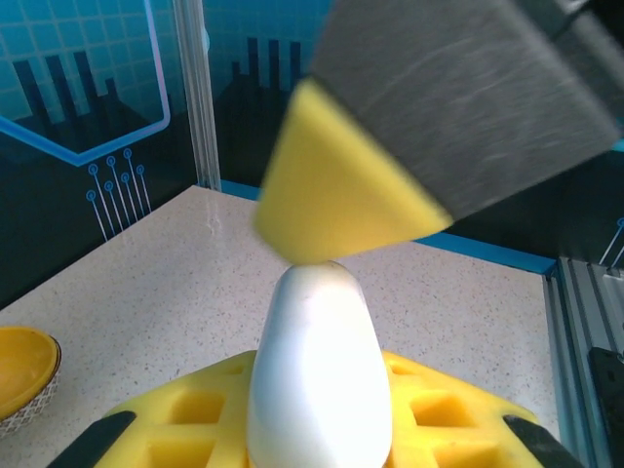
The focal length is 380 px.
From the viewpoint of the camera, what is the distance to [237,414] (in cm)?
6.2

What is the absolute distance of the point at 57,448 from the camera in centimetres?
37.4

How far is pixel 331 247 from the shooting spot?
0.08 meters

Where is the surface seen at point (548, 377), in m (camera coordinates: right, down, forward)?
(0.288, 0.176, 0.457)

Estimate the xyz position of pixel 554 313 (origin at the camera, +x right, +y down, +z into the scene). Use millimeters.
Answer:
(355, 117, 550)

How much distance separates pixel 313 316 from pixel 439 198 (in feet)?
0.09

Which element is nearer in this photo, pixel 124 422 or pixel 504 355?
pixel 124 422

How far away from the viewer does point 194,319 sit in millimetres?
519

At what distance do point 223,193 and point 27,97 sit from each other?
1.249ft

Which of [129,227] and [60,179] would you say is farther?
[129,227]

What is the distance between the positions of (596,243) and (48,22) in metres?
0.88

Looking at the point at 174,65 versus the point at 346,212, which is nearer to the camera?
the point at 346,212

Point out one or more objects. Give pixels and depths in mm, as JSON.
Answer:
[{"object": "white case", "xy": [317, 380], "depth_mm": 53}]

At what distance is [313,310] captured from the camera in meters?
0.06

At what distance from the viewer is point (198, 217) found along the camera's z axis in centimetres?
73.0

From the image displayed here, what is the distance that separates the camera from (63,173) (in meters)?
0.57

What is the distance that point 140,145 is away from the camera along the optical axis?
27.18 inches

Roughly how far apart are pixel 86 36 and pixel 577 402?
2.645 feet
